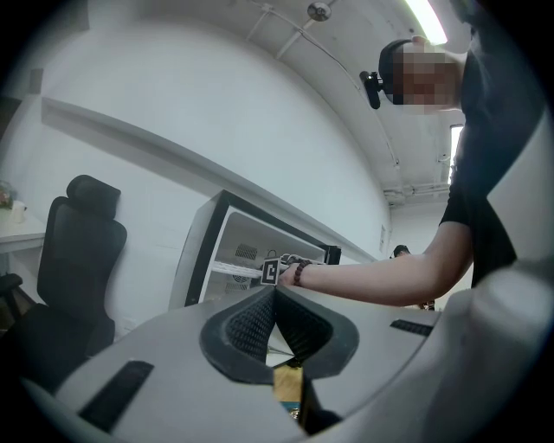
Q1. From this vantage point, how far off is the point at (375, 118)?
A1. 46.3 inches

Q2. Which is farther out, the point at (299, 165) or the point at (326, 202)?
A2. the point at (326, 202)

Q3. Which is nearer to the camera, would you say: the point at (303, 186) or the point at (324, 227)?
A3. the point at (303, 186)

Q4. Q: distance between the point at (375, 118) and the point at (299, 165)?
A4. 57.0 inches

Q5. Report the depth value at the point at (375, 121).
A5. 48.0 inches

